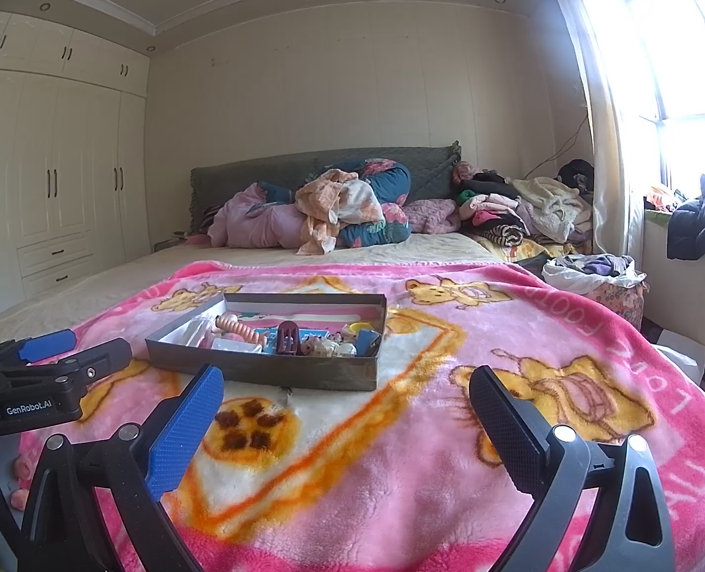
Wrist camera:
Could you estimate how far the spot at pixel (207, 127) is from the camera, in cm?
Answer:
Close to 229.8 centimeters.
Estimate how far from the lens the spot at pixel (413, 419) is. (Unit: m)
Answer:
That's 0.244 meters.
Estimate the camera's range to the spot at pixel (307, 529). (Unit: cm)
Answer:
14.8 centimeters or so.
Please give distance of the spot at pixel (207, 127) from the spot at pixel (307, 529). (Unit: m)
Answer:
That's roughly 2.987 meters.
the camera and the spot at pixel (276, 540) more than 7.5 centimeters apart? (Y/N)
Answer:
Y
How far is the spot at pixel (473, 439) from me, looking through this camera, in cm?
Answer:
20.8 centimeters or so.
